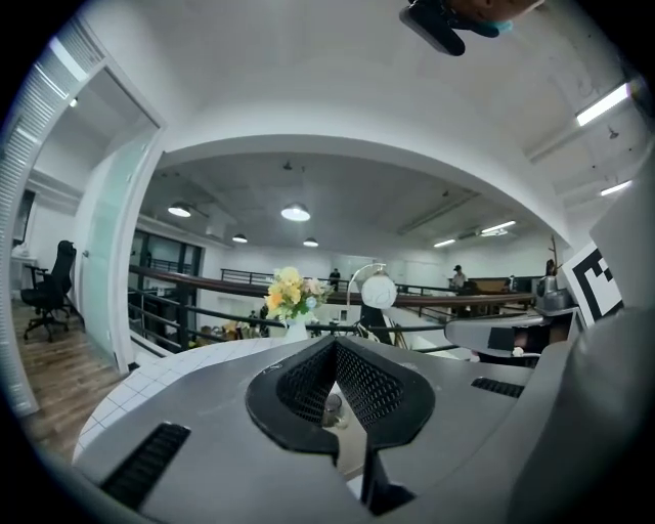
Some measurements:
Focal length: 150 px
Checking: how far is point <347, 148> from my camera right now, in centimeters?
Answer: 111.1
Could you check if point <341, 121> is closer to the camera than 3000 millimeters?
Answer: Yes
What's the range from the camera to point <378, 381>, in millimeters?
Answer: 62
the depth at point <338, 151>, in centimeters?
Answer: 114.9
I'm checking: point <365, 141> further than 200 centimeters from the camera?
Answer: No
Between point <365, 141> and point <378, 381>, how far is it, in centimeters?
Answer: 139.7
